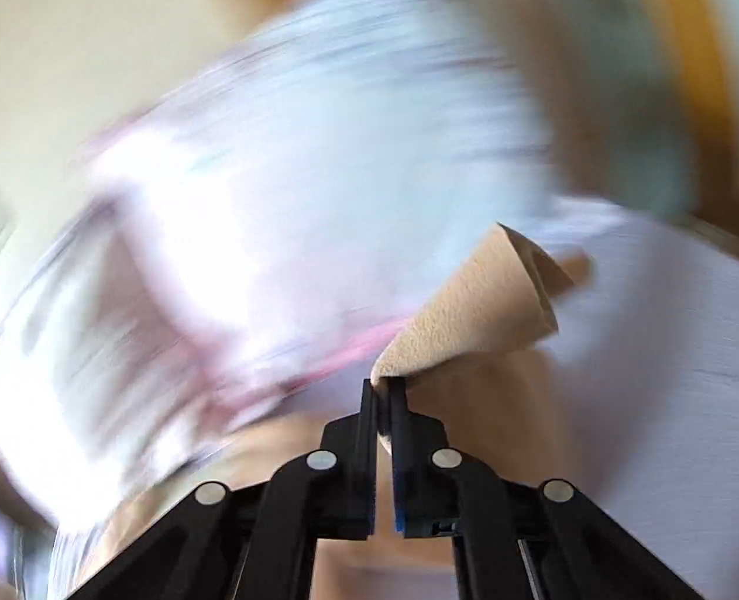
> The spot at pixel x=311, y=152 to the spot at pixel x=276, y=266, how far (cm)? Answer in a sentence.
The spot at pixel x=311, y=152 and the spot at pixel x=276, y=266 are 11.1 cm apart.
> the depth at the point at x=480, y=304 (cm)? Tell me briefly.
The depth of the point at x=480, y=304 is 11.3 cm.
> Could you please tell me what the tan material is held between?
The two black gripper fingers.
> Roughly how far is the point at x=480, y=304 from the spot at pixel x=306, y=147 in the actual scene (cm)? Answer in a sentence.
In the real scene, the point at x=480, y=304 and the spot at pixel x=306, y=147 are separated by 24.6 cm, point to point.
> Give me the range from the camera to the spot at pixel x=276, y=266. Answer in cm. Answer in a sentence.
The camera is separated from the spot at pixel x=276, y=266 by 33.4 cm.
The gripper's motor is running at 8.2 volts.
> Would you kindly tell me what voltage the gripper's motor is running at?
The gripper's motor is running at 8.2 volts.
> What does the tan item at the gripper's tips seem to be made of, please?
It seems to be made of soft fabric.
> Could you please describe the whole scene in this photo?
A black two-fingered gripper holds a piece of tan material that fans out from its tips. Behind it, blurred by motion, are a pale, pillow-like shape with pink along its edge, another whitish bundle and a smooth lavender-grey surface. The upper corners show a cream area on the left and orange-brown and greenish shapes on the right.
